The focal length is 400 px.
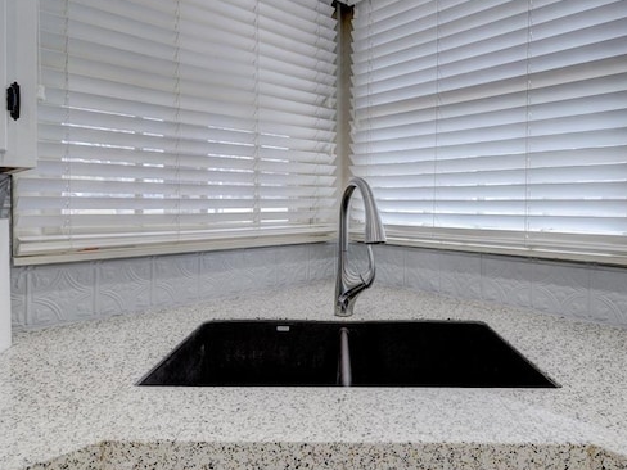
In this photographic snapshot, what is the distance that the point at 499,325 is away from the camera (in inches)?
42.3

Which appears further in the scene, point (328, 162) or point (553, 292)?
point (328, 162)

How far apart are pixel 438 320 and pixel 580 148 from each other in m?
0.63

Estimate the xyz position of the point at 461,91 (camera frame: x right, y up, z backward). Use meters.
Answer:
(0.52, 0.50, -1.33)

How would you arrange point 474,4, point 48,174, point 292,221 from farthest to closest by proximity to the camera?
point 292,221 → point 474,4 → point 48,174

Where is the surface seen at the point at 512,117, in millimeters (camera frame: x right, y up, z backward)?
(633, 374, -1212)

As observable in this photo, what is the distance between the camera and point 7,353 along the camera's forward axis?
90cm

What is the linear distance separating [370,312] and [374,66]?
1.04 meters

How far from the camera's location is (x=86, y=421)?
617 mm

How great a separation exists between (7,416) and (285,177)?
3.69ft

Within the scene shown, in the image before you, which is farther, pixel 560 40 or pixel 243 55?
pixel 243 55

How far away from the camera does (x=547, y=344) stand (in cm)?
92

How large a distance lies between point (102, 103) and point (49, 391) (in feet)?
2.49

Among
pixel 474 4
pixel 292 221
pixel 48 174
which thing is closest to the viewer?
pixel 48 174

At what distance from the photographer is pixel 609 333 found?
988mm

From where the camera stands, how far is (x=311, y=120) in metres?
1.66

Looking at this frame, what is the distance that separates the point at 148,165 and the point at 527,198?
45.7 inches

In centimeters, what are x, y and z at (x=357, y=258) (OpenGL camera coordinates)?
(20, -10, -175)

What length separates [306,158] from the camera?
1.65 metres

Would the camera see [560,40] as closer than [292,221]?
Yes

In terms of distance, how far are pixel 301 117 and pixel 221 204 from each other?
0.52 meters

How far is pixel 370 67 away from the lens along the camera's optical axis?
1.65 metres

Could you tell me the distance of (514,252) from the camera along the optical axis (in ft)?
3.96
